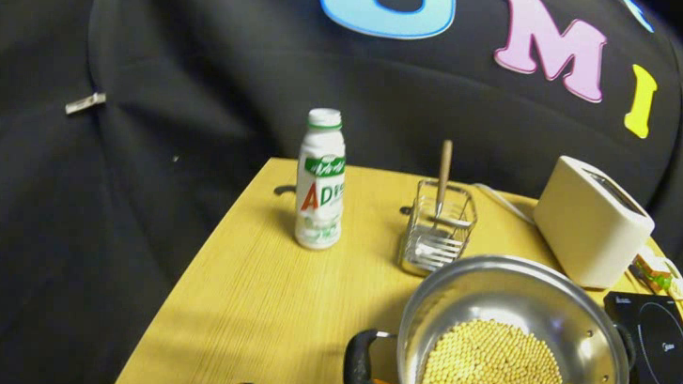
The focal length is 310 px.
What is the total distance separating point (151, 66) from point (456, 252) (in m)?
0.747

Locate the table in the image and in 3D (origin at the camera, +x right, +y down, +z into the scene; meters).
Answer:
[262,300], at (-0.087, 0.134, 0.306)

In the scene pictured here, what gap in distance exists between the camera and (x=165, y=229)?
67.8 centimetres

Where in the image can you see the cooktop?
[657,361]

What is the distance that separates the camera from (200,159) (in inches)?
27.26

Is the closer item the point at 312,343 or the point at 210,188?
the point at 312,343

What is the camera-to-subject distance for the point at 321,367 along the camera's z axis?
237mm

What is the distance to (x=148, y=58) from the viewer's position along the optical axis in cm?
54.4

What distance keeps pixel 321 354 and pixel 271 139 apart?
0.566 metres

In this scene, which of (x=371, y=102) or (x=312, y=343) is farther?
(x=371, y=102)

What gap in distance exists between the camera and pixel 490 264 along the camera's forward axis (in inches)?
12.12

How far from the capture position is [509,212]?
0.561 meters

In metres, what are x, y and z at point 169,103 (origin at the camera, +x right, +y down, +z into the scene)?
(-0.383, -0.255, 0.600)

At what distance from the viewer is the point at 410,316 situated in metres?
0.240

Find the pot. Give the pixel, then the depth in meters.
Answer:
(516, 348), 0.264 meters

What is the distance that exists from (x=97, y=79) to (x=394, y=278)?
804 mm

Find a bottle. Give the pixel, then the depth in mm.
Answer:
(320, 178), 344 mm

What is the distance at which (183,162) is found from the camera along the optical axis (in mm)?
682

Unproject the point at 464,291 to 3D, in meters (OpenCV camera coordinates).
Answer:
(0.142, 0.120, 0.306)

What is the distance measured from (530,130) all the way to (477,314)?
60.2 cm

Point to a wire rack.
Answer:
(439, 230)

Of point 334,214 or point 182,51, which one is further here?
point 182,51
